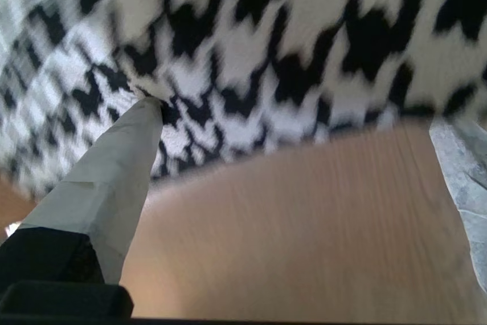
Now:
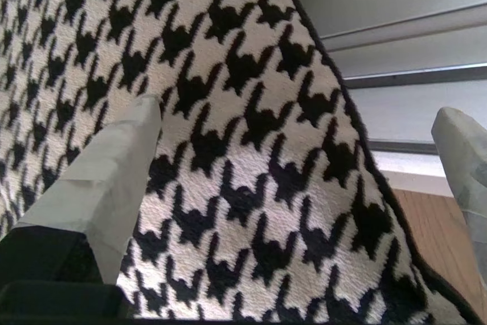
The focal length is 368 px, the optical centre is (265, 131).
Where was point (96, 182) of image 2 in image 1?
on the gripper
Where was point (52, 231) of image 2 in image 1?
on the gripper
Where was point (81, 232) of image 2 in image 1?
on the gripper
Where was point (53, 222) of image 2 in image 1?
on the gripper
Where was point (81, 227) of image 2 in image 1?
on the gripper
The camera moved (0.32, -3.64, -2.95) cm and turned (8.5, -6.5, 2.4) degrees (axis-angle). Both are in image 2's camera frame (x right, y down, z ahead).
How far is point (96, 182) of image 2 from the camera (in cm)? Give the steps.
Same point in image 1: it moves with the camera, so can't triangulate
Estimated depth ≈ 8.6 cm
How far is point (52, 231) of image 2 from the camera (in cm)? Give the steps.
Same point in image 1: it moves with the camera, so can't triangulate
Estimated depth ≈ 7.3 cm
